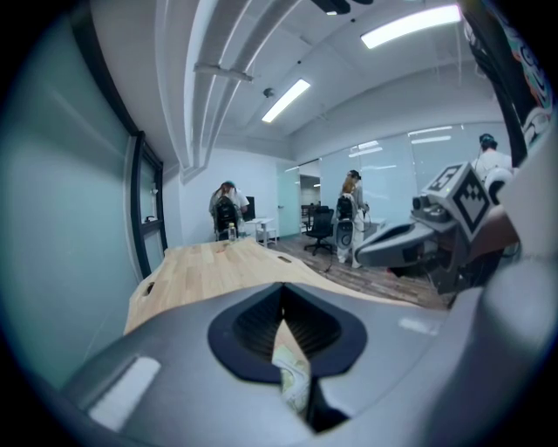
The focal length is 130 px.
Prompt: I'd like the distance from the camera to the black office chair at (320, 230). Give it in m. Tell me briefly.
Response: Maybe 2.96 metres.

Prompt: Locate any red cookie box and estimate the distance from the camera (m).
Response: The camera can't see the red cookie box from here.

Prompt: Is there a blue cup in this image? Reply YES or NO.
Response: NO

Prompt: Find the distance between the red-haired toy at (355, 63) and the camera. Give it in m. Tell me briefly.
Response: I can't answer that: there isn't a red-haired toy in the photo.

